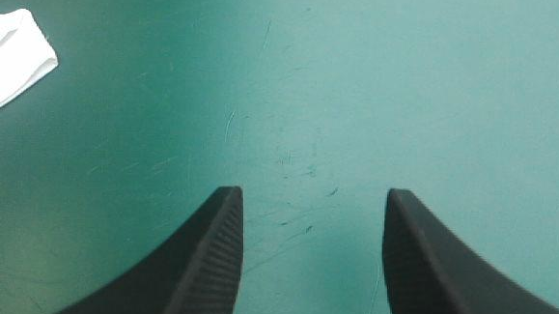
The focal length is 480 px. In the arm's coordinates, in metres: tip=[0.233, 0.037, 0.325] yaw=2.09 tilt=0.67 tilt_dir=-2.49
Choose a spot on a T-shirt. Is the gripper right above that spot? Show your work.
T-shirt: at (22, 66)
Where the gripper would land: (341, 236)
Offset right in the image ≈ -0.264 m
Offset up in the image ≈ 0.134 m
Image right, in the arm's axes = (cos(yaw), sin(yaw)) = (cos(2.09), sin(2.09)) = (-0.496, 0.868)
Image up, in the arm's axes = (-sin(yaw), cos(yaw)) = (-0.868, -0.496)
Move = offset right × image right + offset up × image up = -0.264 × (-0.496, 0.868) + 0.134 × (-0.868, -0.496) = (0.015, -0.296) m
Goal = tip + move = (0.233, 0.037) + (0.015, -0.296) = (0.248, -0.259) m
Length of the move = √(0.015² + (-0.296)²) = 0.296 m
Lined up (within 0.02 m)? 0.296 ≥ 0.02, so no
